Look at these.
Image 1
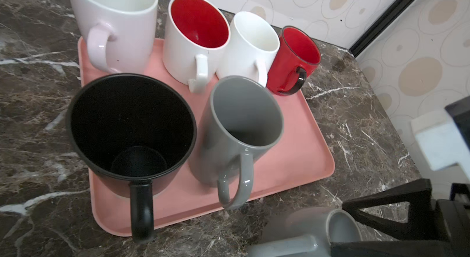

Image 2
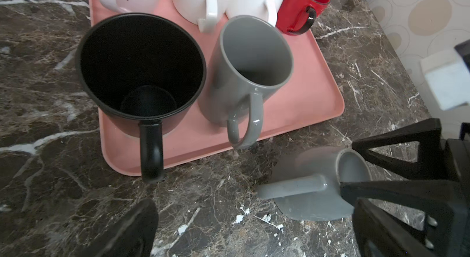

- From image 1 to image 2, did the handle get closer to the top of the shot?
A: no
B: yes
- B: yes
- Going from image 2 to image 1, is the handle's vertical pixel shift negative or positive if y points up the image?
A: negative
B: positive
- A: negative
